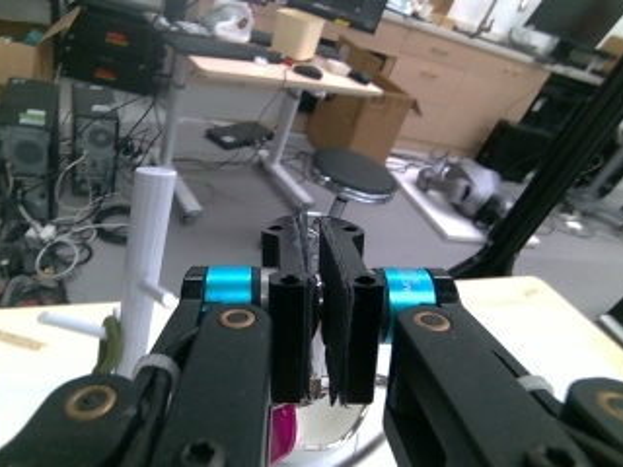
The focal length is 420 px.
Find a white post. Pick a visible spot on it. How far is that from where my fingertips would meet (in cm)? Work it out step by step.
Where the fingertips would meet: pixel (304, 261), depth ≈ 11.4 cm
White post: pixel (152, 195), depth ≈ 20.7 cm
Forward = object depth - fingertip depth = 20.7 - 11.4 = 9.3 cm
Right of the fingertips ≈ -6.7 cm
Down from the fingertips ≈ -2.6 cm
Straight-line distance = √(forward² + right² + down²) = √(9.3² + (-6.7)² + (-2.6)²) = 11.8 cm
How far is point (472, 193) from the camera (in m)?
2.339
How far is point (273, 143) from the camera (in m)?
2.177
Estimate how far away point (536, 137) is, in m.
3.094
